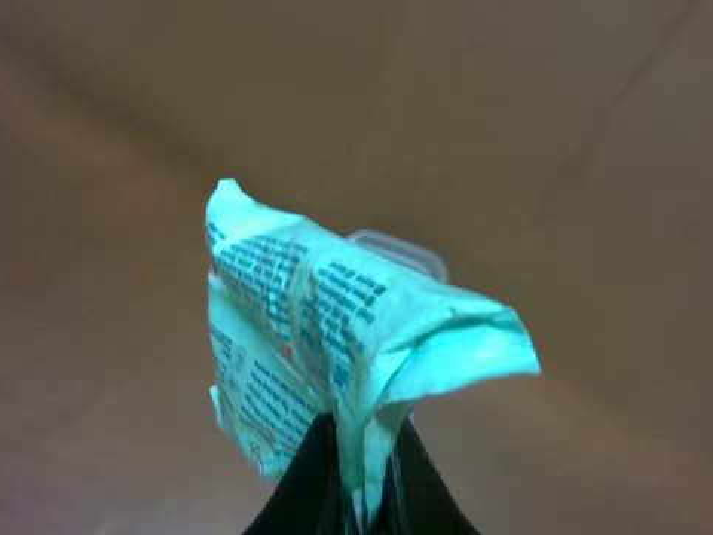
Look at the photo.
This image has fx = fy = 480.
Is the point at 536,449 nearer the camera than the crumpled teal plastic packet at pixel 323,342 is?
No
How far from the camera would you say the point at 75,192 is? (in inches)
18 inches
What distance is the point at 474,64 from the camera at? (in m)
0.30 meters
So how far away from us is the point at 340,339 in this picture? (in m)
0.09 meters
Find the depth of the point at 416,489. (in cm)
6 centimeters
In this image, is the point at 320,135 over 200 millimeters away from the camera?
Yes
